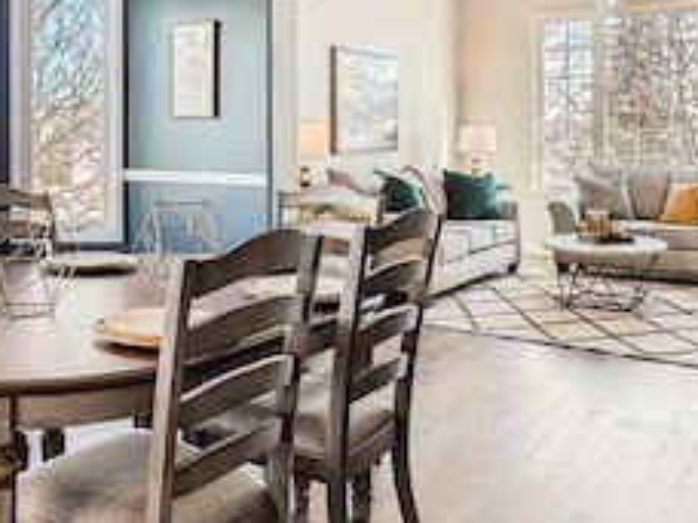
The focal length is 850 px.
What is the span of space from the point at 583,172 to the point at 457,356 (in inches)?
171

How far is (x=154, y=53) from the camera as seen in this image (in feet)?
15.7

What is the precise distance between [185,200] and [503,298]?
8.65 ft

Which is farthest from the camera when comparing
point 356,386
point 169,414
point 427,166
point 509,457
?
point 427,166

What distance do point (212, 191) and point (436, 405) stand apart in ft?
5.54

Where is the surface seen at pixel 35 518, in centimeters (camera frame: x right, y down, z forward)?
(-65, 53, 175)

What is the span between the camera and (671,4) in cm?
828

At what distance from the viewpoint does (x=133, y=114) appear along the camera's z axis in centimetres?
491

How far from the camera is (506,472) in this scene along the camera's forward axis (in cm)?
332

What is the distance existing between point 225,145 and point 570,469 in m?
2.38

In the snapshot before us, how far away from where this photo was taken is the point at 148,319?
74.5 inches

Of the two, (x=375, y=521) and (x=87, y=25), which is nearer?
(x=375, y=521)

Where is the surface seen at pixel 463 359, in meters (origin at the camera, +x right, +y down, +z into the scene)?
(0.55, 0.48, 4.77)

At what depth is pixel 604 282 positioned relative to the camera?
6906mm

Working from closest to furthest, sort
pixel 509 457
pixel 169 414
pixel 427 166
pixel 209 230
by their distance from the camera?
pixel 169 414
pixel 509 457
pixel 209 230
pixel 427 166

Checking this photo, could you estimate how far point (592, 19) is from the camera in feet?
28.2

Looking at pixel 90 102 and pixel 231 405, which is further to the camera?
pixel 90 102

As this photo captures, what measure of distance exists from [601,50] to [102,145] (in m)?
5.47

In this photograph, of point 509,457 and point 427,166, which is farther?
point 427,166

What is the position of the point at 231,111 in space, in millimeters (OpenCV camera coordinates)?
(-667, -839, 4638)

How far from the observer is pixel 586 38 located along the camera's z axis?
8664 mm

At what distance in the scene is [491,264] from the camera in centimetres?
718

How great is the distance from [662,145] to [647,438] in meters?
5.37
